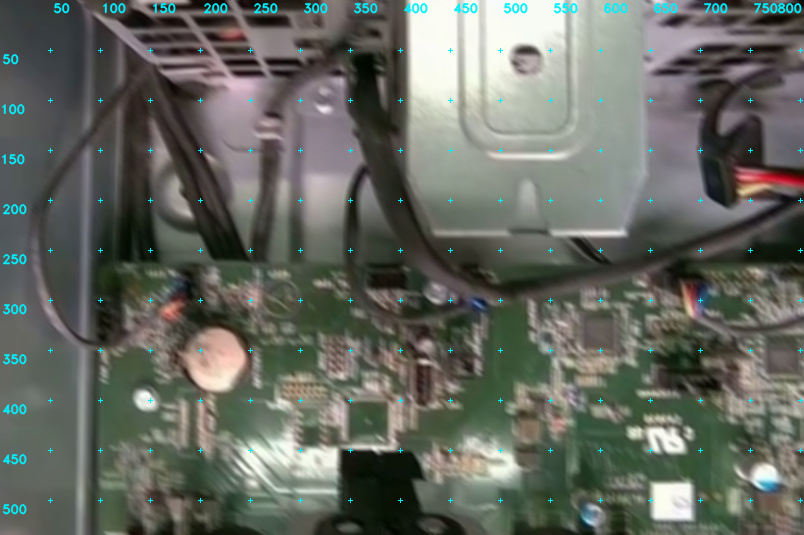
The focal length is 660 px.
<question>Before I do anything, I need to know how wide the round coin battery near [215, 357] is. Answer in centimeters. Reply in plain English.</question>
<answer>From the image, the width of the round coin battery near [215, 357] is estimated at 2.1 cm.</answer>
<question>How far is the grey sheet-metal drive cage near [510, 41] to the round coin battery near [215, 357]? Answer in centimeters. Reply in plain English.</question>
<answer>Going straight from the grey sheet-metal drive cage near [510, 41] to the round coin battery near [215, 357] covers 13.2 cm.</answer>
